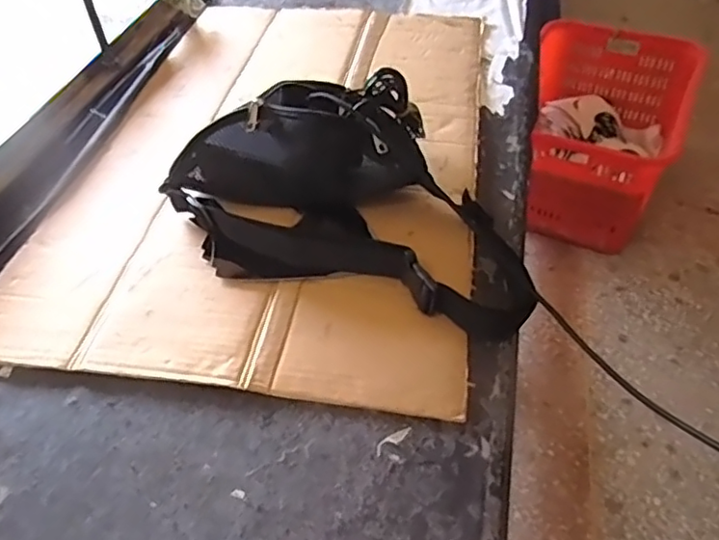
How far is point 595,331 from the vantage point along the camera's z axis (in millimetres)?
1560

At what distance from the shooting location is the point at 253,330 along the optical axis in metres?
0.570

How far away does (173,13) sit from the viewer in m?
1.053

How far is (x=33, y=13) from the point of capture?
120.6cm

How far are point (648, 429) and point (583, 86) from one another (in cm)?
127.4

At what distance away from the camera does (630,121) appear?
2.102 meters

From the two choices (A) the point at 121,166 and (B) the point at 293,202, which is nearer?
(B) the point at 293,202

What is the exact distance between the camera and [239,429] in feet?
1.666

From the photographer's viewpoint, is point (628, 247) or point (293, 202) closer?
point (293, 202)

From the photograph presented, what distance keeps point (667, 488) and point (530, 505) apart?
0.961 feet

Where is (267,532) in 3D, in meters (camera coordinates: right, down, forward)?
(-0.067, 0.192, 0.450)

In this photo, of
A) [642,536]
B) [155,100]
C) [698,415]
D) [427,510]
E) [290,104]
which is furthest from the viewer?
[698,415]

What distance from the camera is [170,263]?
25.15 inches

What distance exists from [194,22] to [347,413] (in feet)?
2.759

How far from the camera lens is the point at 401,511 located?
0.459 meters

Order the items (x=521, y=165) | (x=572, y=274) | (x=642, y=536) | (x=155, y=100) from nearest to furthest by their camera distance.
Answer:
(x=521, y=165), (x=155, y=100), (x=642, y=536), (x=572, y=274)

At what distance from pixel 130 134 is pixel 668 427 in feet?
4.073

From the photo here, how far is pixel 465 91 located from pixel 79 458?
0.677 meters

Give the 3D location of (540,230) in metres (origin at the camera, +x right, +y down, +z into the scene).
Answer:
(0.546, -0.118, 1.860)

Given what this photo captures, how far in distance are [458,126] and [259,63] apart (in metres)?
0.338

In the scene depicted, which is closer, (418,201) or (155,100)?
(418,201)

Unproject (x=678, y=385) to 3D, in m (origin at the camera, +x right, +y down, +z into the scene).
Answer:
(0.745, 0.270, 1.442)

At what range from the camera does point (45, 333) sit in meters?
0.579
